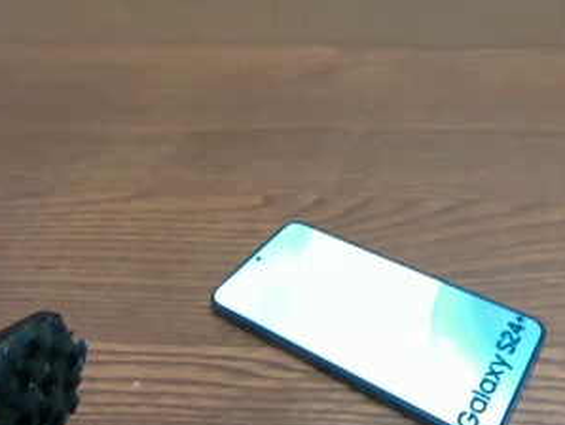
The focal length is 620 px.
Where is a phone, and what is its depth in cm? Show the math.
Position in the image: (408, 336)
Opposite edges: (240, 267), (521, 391)
Size in the image = √((521 − 240)² + (391 − 267)²) = 307 px
Real size ≈ 15.7 cm
Depth = focal length × real size ÷ size in the image = 620 × 15.7 ÷ 307 = 31.7 cm
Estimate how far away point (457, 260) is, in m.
0.352
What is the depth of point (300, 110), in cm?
50.6
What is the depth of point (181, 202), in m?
0.401
